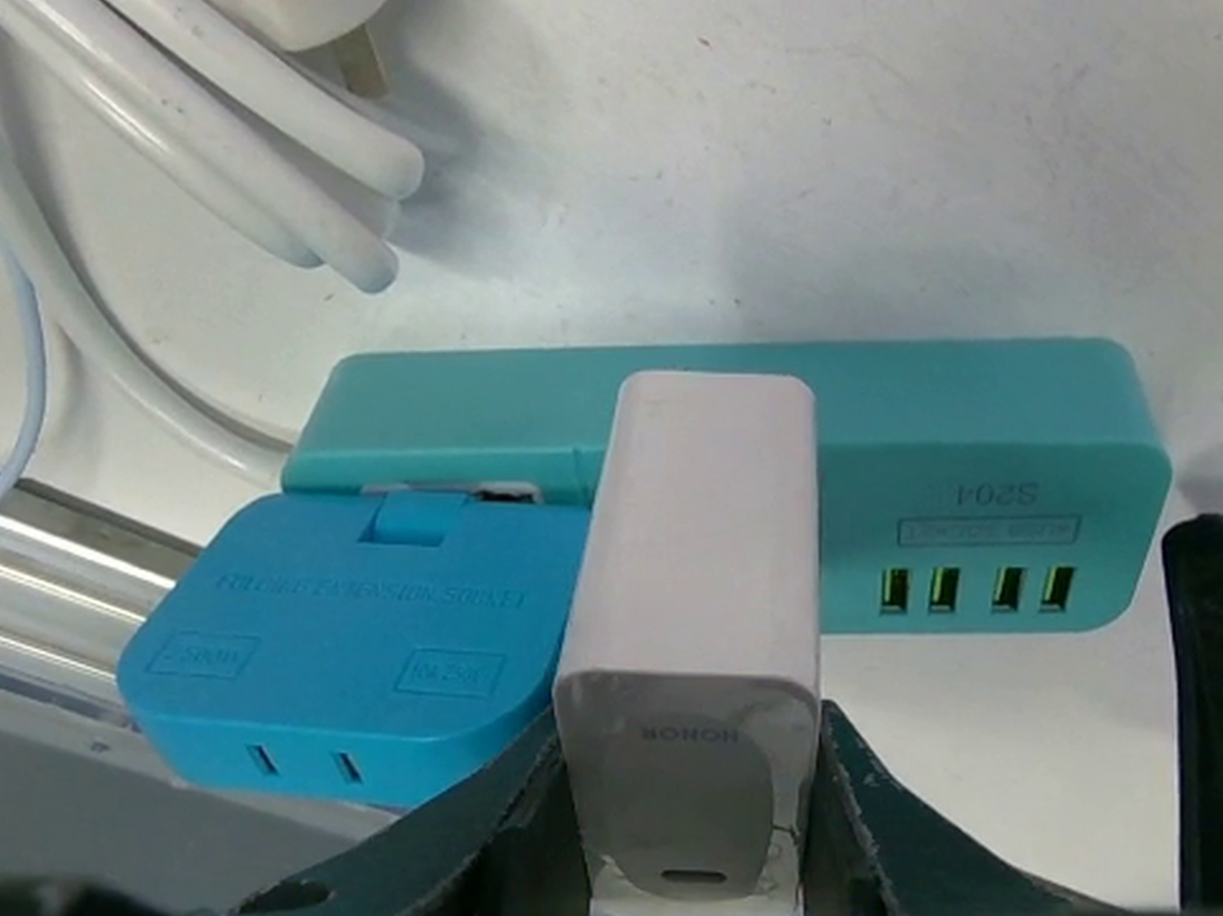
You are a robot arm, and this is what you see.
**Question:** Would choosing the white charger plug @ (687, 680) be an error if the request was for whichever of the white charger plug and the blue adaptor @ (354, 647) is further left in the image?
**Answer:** yes

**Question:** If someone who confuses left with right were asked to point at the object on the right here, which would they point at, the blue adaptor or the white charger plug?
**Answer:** the blue adaptor

